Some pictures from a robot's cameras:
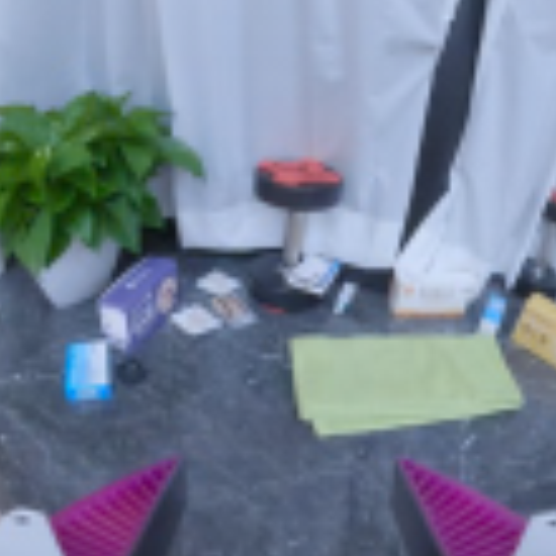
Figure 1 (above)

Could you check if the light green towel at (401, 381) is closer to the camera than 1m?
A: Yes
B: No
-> A
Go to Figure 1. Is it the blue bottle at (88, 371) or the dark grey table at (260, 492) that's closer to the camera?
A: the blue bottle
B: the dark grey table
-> B
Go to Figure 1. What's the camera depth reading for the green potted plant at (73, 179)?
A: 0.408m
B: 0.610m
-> B
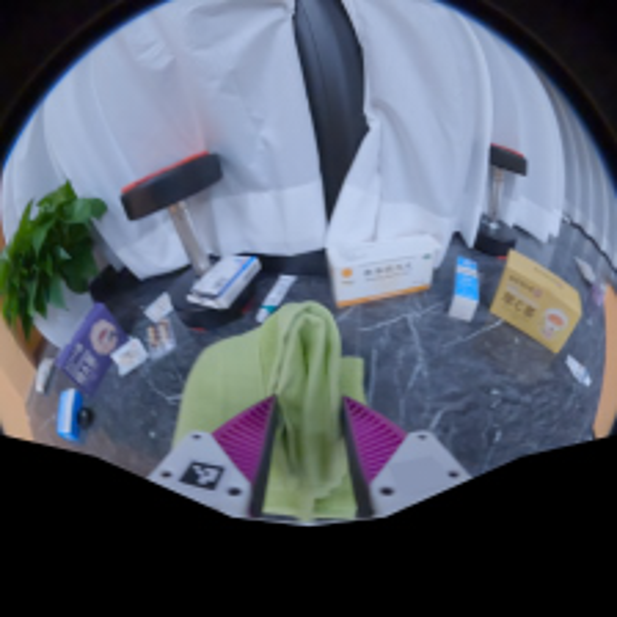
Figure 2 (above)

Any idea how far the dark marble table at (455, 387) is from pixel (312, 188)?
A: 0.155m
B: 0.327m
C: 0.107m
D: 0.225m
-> B
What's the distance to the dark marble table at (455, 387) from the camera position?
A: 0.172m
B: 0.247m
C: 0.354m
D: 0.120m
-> B
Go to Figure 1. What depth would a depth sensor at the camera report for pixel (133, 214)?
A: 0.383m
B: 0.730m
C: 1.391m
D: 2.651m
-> B
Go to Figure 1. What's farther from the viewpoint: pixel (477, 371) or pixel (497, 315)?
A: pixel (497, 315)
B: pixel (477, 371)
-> A
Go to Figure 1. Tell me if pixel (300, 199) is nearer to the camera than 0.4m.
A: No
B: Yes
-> A
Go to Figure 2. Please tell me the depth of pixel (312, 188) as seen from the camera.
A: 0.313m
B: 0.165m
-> A
